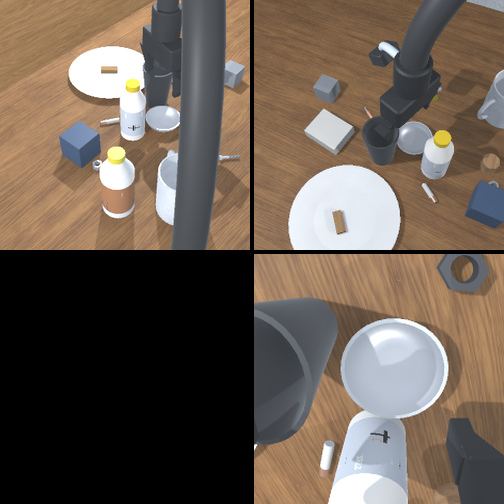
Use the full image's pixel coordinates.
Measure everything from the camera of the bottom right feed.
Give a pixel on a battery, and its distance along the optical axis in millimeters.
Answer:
(327,458), 264 millimeters

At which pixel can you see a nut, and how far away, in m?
(476, 265), 0.182 m

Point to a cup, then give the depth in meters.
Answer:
[261,363], 0.188 meters

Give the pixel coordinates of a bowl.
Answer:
(394, 368)

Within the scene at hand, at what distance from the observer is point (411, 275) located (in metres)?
0.202

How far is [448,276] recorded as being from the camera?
0.184m

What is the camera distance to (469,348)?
221 millimetres

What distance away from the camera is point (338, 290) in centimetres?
21.0

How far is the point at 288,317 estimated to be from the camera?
12.4 centimetres

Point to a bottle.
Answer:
(371,472)

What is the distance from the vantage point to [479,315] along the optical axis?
0.687 ft

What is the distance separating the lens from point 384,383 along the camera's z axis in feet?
0.770
